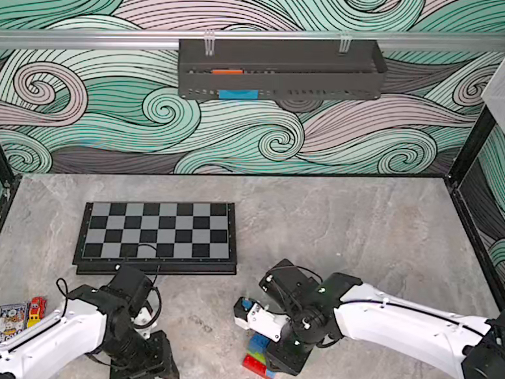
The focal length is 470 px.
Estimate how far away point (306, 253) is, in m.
1.08
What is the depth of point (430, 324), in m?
0.52
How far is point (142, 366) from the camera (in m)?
0.76
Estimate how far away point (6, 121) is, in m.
1.15
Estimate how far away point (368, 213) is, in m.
1.16
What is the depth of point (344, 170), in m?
1.26
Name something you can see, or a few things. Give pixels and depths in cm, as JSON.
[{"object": "black grey chessboard", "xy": [183, 238], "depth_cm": 105.7}]
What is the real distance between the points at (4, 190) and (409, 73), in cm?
104.6
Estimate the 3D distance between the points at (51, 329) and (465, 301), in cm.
85.5
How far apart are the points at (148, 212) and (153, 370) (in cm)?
43.9
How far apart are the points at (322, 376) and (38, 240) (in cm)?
70.0
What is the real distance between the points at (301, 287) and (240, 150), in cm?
58.5
